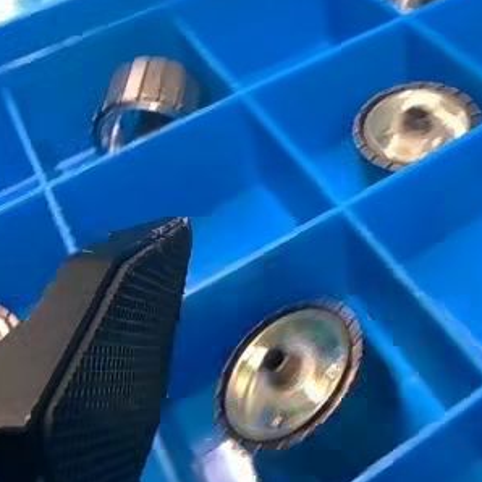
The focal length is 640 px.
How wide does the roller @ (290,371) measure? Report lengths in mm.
34 mm
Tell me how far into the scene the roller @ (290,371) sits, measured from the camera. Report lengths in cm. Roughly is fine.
13 cm
